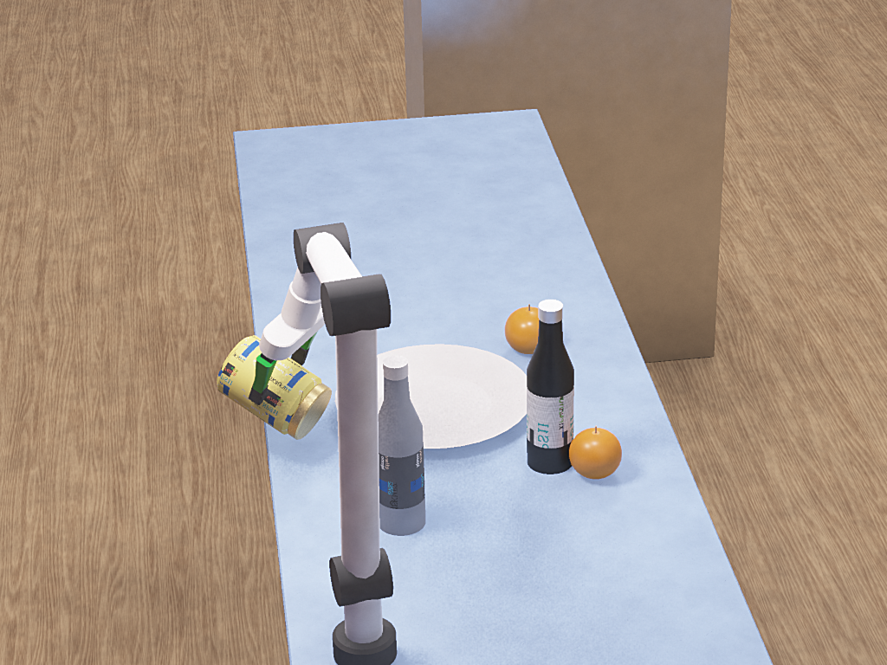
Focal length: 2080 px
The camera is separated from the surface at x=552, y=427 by 2.62 metres.
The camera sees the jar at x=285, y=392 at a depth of 2.63 metres.
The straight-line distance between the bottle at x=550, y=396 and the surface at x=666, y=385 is 1.61 metres.
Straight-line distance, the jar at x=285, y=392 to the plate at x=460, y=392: 0.30 metres.
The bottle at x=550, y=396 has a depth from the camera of 2.60 metres.
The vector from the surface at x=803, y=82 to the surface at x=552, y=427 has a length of 3.07 metres.
